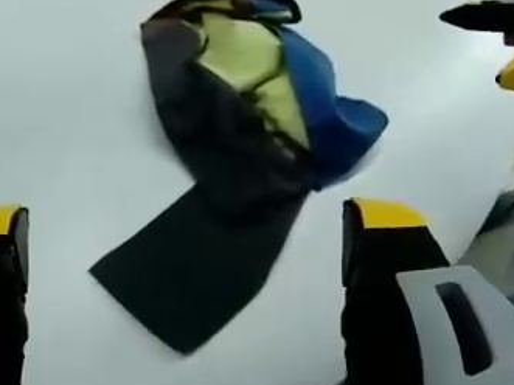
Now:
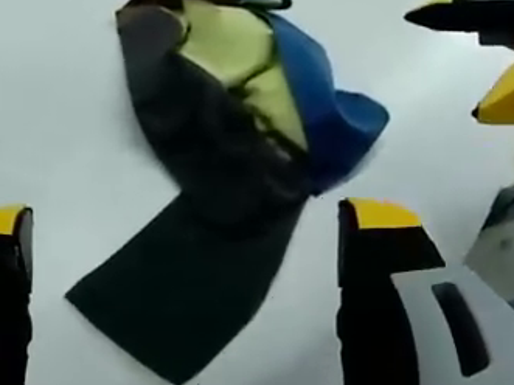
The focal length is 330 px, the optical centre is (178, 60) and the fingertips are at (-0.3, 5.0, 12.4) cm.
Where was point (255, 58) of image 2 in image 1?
[264, 66]
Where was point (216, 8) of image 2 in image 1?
[232, 22]
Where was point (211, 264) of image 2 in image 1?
[220, 247]
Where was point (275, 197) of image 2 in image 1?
[278, 191]
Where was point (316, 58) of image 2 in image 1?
[320, 67]
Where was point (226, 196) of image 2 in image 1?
[235, 189]
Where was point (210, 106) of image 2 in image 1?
[224, 109]
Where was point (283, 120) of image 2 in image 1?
[288, 122]
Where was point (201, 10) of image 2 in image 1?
[218, 23]
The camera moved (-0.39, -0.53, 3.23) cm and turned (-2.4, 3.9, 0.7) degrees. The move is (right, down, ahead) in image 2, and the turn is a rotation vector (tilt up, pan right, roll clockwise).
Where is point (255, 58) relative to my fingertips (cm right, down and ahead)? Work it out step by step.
In image 1: (264, 66)
Lens distortion: too large to triangulate
Estimated depth: about 26.2 cm
Right of the camera = (x - centre x) * depth / focal length = (255 - 178) * 26.2 / 330 = 6.1 cm
Down from the camera = (y - centre y) * depth / focal length = (58 - 60) * 26.2 / 330 = -0.2 cm
From the fingertips = (right, down, depth) - fingertips = (6.1, -0.2, 26.2) - (-0.3, 5.0, 12.4) = (6.4, -5.2, 13.8) cm
Between the fingers? no
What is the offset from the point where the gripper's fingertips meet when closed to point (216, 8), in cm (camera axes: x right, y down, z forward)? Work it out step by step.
In image 1: (232, 22)
Lens distortion: small
Without the rotation = (232, 22) rotated by (2.4, -3.9, -0.7) degrees = (209, 8)
Shift in x = 209 - 216 = -7 px, too small to triangulate
Estimated depth: about 30.5 cm
Right of the camera = (x - centre x) * depth / focal length = (216 - 178) * 30.5 / 330 = 3.5 cm
Down from the camera = (y - centre y) * depth / focal length = (8 - 60) * 30.5 / 330 = -4.8 cm
From the fingertips = (right, down, depth) - fingertips = (3.5, -4.8, 30.5) - (-0.3, 5.0, 12.4) = (3.8, -9.8, 18.1) cm
Between the fingers? no
